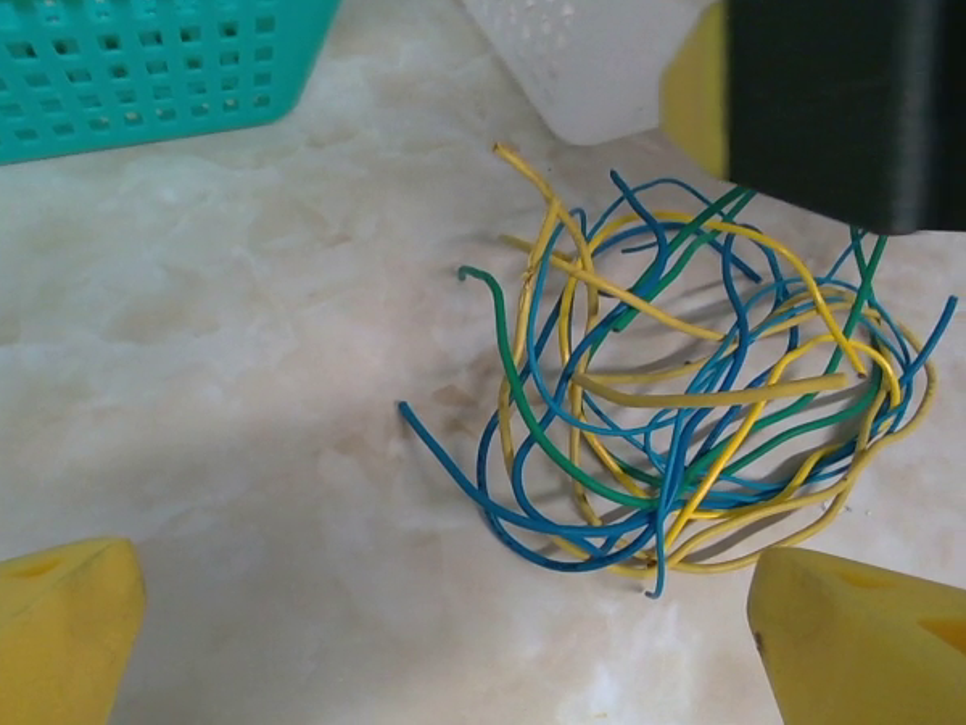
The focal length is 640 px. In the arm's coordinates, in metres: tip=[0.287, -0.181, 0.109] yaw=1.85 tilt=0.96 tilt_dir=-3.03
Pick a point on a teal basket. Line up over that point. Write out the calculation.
Teal basket: at (71, 52)
Where the gripper would land: (364, 620)
Gap right in the image ≈ -0.096 m
Gap up in the image ≈ 0.134 m
Image right, in the arm's axes = (cos(yaw), sin(yaw)) = (cos(1.85), sin(1.85)) = (-0.276, 0.961)
Image up, in the arm's axes = (-sin(yaw), cos(yaw)) = (-0.961, -0.276)
Move = gap right × image right + gap up × image up = -0.096 × (-0.276, 0.961) + 0.134 × (-0.961, -0.276) = (-0.102, -0.129) m
Target = tip + move = (0.287, -0.181) + (-0.102, -0.129) = (0.185, -0.310) m
Length of the move = √((-0.102)² + (-0.129)²) = 0.164 m
Lined up before moving (within 0.02 m)? 0.164 ≥ 0.02, so no
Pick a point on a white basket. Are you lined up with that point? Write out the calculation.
White basket: at (586, 24)
Where the gripper would land: (364, 620)
Gap right in the image ≈ 0.051 m
Gap up in the image ≈ 0.173 m
Image right, in the arm's axes = (cos(yaw), sin(yaw)) = (cos(1.85), sin(1.85)) = (-0.276, 0.961)
Image up, in the arm's axes = (-sin(yaw), cos(yaw)) = (-0.961, -0.276)
Move = gap right × image right + gap up × image up = 0.051 × (-0.276, 0.961) + 0.173 × (-0.961, -0.276) = (-0.180, 0.001) m
Target = tip + move = (0.287, -0.181) + (-0.180, 0.001) = (0.107, -0.180) m
Length of the move = √((-0.180)² + 0.001²) = 0.180 m
Lined up (within 0.02 m)? 0.180 ≥ 0.02, so no
